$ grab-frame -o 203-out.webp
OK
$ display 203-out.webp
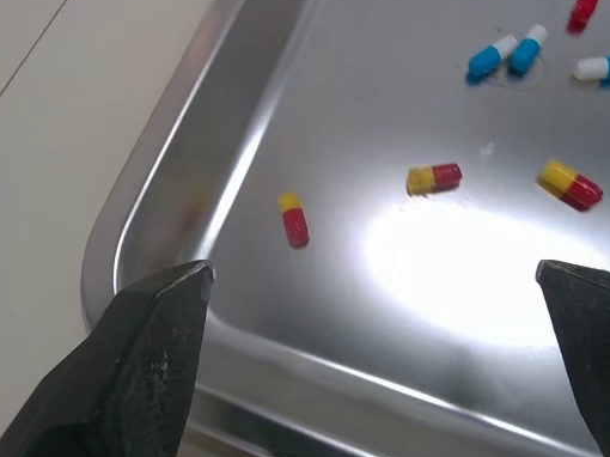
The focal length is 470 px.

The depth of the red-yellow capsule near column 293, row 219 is 16.3 cm.
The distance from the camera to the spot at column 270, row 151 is 17.9 cm.
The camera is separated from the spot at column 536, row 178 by 15.7 cm.
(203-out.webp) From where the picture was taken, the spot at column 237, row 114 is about 17.8 cm away.
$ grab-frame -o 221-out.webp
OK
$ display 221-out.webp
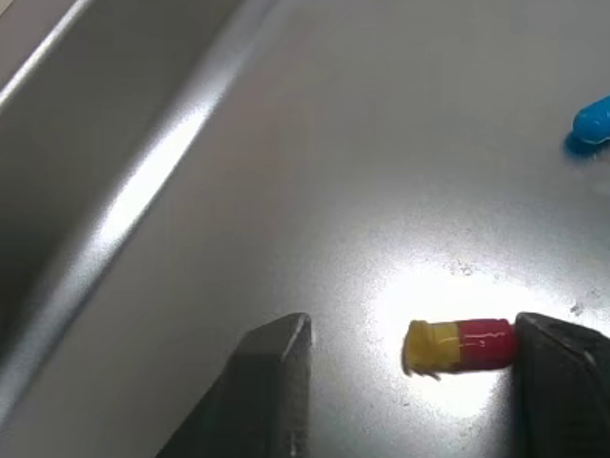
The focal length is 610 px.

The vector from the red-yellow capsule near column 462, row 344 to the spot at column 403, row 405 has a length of 1.4 cm.
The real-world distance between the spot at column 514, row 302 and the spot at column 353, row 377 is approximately 3.1 cm.
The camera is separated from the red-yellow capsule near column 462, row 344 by 9.8 cm.
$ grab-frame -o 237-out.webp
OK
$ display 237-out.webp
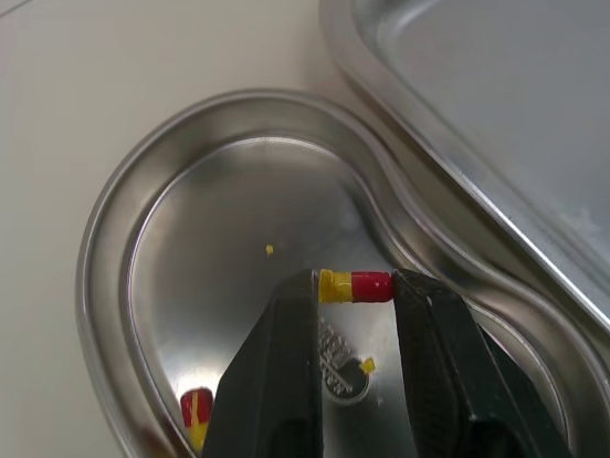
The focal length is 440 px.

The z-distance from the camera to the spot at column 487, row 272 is 13.2 cm.
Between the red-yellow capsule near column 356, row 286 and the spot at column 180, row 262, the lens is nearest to the red-yellow capsule near column 356, row 286.
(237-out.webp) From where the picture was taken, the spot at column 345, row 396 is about 13.7 cm away.
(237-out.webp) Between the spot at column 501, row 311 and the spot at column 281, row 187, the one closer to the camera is the spot at column 501, row 311.
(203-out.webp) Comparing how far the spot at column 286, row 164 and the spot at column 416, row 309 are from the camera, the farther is the spot at column 286, row 164.
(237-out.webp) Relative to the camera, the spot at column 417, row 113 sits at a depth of 16.2 cm.
